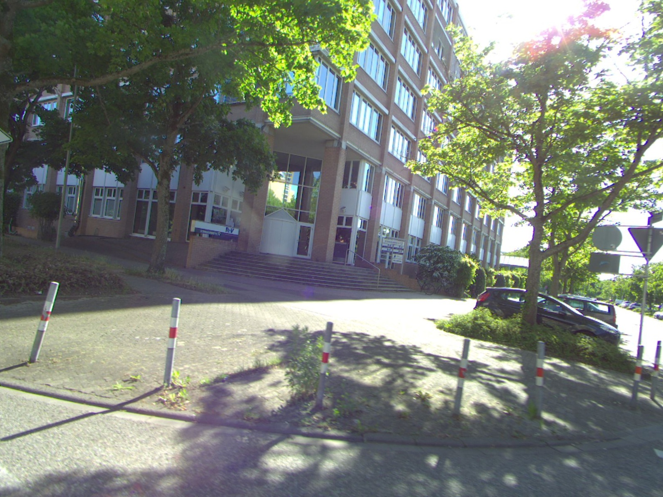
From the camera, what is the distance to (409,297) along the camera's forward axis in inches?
809

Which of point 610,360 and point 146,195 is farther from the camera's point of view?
point 146,195

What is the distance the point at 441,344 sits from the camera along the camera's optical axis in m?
8.52

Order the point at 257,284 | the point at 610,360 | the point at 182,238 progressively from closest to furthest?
the point at 610,360, the point at 257,284, the point at 182,238

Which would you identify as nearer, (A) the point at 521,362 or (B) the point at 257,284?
(A) the point at 521,362

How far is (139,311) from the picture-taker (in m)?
7.35

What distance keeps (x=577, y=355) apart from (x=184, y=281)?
10.8 meters

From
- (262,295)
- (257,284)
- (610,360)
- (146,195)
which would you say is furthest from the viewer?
(146,195)

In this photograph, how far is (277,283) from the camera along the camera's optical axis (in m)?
16.7

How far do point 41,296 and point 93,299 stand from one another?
2.76ft

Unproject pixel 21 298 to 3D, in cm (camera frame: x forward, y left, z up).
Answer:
(695, 531, -83)

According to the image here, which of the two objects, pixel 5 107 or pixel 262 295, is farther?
pixel 262 295

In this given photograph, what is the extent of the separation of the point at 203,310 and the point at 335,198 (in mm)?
15076

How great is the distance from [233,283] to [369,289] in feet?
24.7

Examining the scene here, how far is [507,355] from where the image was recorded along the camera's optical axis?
8586 mm

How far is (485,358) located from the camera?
7881 millimetres

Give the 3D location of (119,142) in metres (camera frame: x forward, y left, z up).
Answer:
(13.11, 6.78, 3.25)

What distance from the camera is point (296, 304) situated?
11329 millimetres

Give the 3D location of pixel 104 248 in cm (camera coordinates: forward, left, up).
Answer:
(2103, 1171, -1)

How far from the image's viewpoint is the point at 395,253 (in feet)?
83.4

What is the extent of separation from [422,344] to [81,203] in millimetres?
30220

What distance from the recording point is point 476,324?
34.7 ft

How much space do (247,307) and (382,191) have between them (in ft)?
64.3
